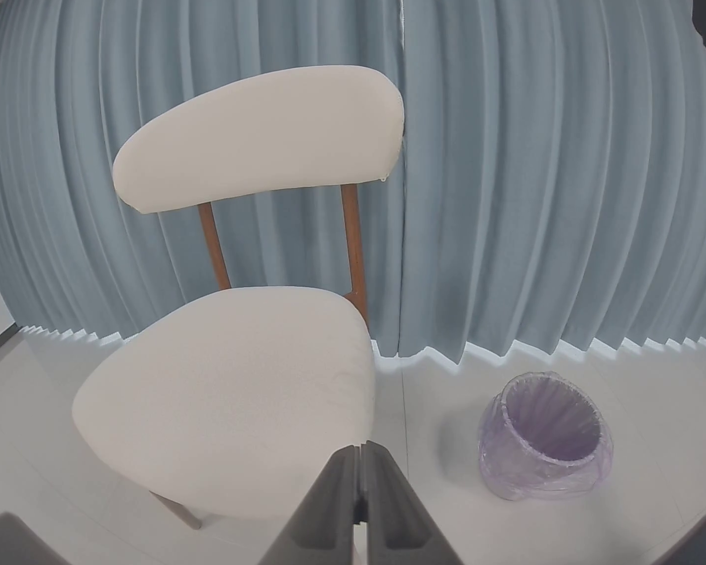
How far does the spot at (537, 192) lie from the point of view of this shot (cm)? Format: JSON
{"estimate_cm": 58.2}
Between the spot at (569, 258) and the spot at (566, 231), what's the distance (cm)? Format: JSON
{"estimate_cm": 8.5}
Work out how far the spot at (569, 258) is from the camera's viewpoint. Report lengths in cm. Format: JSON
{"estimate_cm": 64.9}
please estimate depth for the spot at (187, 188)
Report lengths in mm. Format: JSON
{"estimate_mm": 382}
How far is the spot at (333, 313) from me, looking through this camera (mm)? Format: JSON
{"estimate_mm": 378}
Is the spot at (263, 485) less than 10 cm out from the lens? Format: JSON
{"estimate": false}
